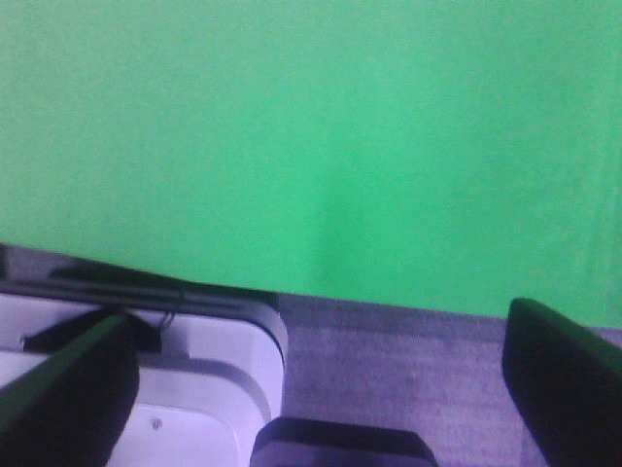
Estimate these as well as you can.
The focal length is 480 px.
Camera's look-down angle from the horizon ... 81°
